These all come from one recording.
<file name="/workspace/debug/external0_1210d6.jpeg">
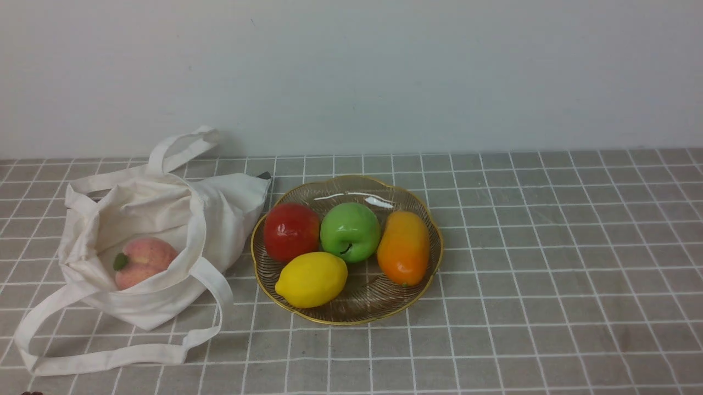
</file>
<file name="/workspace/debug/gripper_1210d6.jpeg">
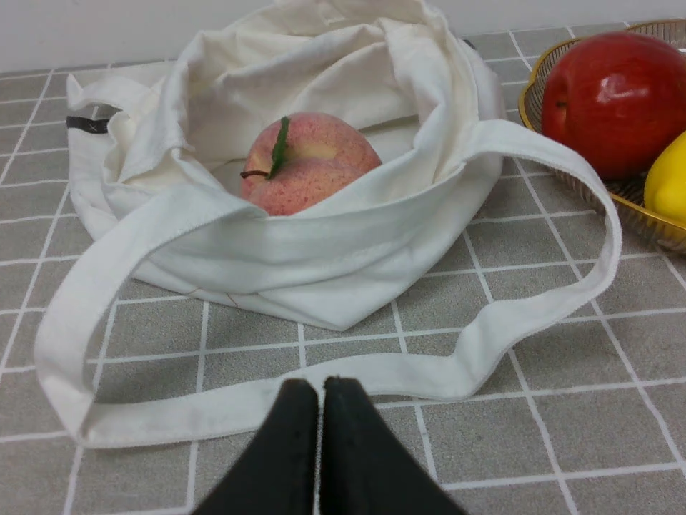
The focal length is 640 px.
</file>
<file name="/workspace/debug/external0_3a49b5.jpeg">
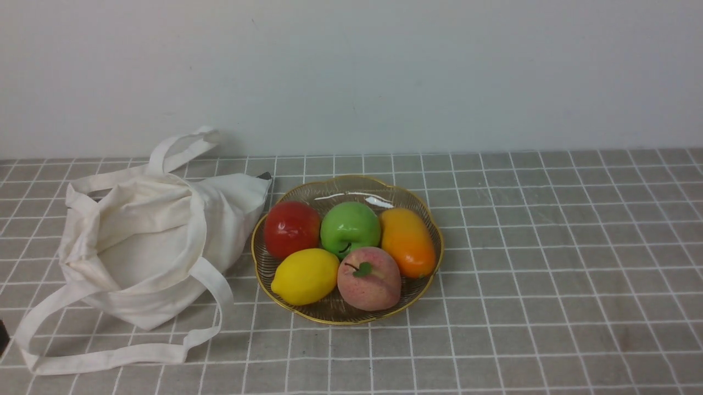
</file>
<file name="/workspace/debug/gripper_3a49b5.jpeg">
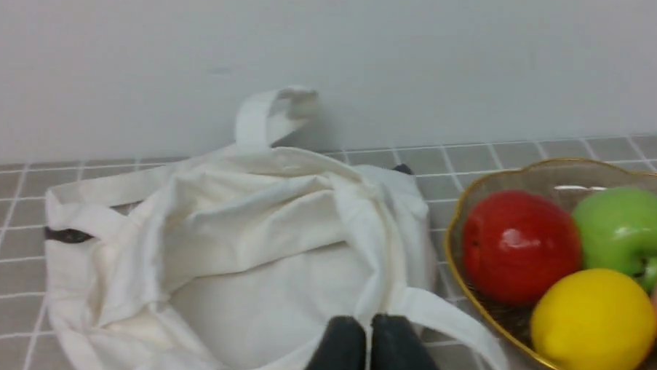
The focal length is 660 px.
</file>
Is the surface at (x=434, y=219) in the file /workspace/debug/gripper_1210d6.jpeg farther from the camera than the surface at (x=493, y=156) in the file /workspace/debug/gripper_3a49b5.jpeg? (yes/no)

No.

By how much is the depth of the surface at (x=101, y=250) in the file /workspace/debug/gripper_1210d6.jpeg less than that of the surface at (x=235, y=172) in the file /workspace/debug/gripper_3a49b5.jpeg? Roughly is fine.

23 cm.

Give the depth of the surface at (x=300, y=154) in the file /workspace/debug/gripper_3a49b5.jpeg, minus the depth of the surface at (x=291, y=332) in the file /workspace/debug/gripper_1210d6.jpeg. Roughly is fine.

14 cm.

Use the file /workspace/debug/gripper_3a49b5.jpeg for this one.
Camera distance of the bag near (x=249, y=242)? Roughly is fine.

48 cm.

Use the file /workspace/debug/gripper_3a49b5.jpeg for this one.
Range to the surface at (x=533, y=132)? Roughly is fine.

65 cm.

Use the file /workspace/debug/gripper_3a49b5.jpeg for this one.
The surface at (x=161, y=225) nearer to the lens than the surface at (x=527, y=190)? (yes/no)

Yes.

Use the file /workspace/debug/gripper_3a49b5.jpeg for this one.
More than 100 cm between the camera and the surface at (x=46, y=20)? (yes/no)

No.

